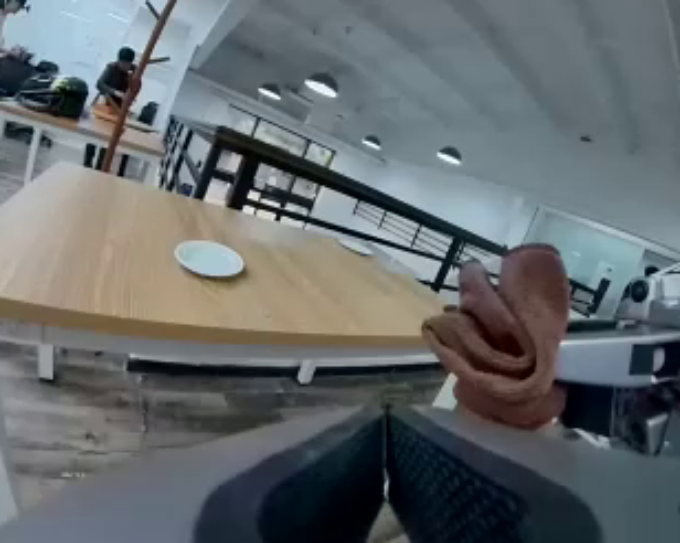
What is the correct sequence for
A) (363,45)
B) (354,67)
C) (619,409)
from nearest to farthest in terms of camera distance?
(619,409) → (363,45) → (354,67)

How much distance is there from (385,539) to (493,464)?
3.681ft

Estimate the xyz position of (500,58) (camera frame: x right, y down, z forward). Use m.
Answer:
(2.103, -2.849, 3.603)

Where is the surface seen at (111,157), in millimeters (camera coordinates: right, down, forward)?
(-892, -417, 1129)

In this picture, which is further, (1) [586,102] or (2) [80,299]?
(1) [586,102]

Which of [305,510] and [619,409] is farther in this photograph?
[619,409]

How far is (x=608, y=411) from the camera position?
0.625ft

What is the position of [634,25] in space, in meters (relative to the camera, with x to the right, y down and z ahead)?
(2.776, -2.325, 1.940)

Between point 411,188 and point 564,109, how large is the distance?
317.8 cm

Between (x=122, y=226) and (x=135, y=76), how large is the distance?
0.850 m

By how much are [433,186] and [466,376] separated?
6.676m

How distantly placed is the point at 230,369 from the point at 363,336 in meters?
1.137

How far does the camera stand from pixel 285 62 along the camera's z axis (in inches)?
232.95

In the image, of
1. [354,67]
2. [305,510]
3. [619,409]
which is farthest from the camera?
[354,67]

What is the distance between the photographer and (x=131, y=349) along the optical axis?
1.261 ft

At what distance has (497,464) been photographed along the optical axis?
0.225 feet

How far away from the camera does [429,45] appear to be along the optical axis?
3.976 metres

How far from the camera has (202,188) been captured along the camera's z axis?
1.205 m

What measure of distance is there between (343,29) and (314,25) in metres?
0.500

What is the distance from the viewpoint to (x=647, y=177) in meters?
3.952

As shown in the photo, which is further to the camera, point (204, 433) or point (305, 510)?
point (204, 433)

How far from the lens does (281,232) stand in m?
1.099

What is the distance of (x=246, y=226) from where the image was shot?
0.995 metres
